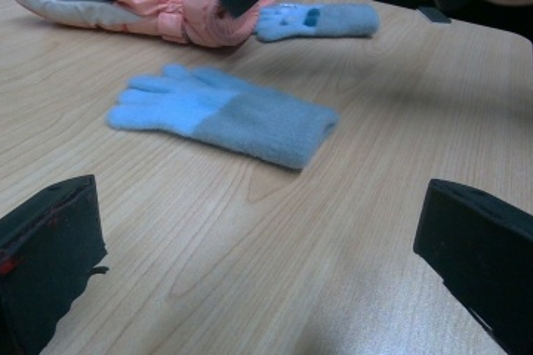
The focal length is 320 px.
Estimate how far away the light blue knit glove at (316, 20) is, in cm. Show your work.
Real size ≈ 11.7 cm
Edges: (257, 23), (378, 17)
Apparent size = sqrt((378 - 257)^2 + (23 - 17)^2) = 121 px
Depth = focal length * real size / apparent size = 320 * 11.7 / 121 = 30.9 cm
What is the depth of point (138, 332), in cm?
11.4
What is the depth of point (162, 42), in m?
0.283
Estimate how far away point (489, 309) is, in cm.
6.7
